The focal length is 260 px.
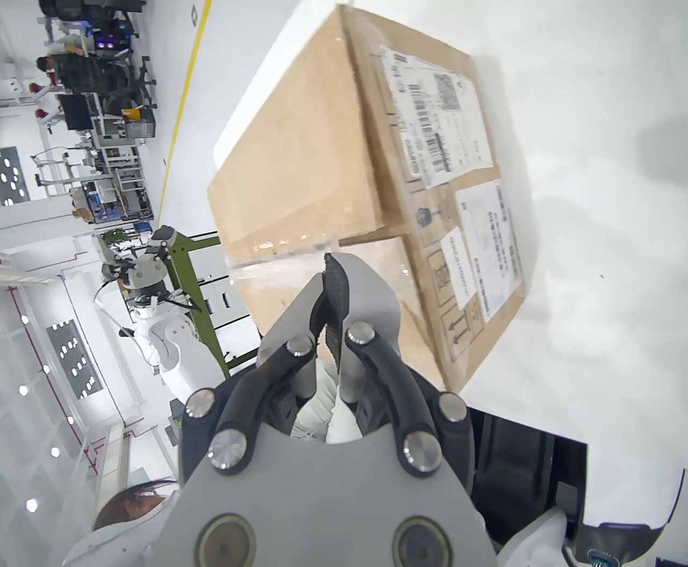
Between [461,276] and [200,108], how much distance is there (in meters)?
2.869

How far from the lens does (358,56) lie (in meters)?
0.125

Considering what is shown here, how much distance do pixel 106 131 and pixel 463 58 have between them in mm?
5395

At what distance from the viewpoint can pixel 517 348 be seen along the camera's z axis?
27.1 cm

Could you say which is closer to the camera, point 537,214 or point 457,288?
point 457,288

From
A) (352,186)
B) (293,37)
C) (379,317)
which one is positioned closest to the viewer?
(379,317)

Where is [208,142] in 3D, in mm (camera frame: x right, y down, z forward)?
(-1151, -1228, 2329)

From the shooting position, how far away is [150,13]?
246.0 cm

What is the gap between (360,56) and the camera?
0.409ft

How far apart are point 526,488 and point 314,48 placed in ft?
2.844

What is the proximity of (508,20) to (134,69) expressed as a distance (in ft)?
15.746

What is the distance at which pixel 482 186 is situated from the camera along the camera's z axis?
19.9 centimetres

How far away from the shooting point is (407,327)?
0.502 ft

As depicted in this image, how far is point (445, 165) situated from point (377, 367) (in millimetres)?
148

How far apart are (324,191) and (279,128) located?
0.066 metres

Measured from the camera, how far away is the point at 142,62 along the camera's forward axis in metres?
2.988

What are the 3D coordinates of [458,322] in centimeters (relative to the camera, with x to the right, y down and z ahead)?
(8.2, 3.2, 16.5)

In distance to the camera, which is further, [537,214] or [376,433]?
[537,214]

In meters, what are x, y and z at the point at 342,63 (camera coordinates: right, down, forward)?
(0.005, -0.109, 0.126)

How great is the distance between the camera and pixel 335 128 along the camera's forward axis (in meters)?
0.143

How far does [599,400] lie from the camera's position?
222mm

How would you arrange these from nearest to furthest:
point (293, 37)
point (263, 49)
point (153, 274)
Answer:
point (293, 37) < point (153, 274) < point (263, 49)

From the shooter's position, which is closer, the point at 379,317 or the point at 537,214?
the point at 379,317
